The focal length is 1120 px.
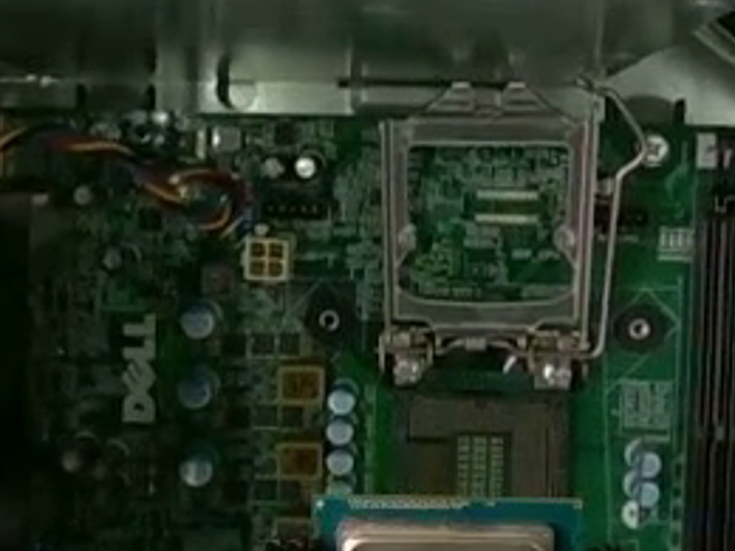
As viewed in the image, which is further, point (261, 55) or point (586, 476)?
point (586, 476)

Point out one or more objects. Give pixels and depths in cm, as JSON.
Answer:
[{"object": "open socket", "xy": [484, 447], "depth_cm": 27.2}]

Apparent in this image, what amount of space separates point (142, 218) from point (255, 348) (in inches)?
1.64

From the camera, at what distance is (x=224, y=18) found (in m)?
0.168

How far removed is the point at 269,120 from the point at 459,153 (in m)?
0.046

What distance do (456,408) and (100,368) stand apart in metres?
0.087

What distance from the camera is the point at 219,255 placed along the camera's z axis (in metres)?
0.272

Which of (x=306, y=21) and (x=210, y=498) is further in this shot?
(x=210, y=498)

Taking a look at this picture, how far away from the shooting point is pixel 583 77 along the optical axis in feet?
0.788

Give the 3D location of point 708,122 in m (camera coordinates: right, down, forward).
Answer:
(0.084, -0.038, 0.272)

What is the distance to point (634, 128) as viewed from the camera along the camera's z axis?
24.5 cm

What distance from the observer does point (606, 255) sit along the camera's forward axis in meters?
0.266

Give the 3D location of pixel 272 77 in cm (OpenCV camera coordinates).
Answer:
(-2.2, -4.7, 26.7)

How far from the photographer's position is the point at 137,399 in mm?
277

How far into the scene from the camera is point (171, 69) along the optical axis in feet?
0.853

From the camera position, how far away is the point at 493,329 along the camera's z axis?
0.268m

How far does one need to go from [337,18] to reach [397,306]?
114 millimetres
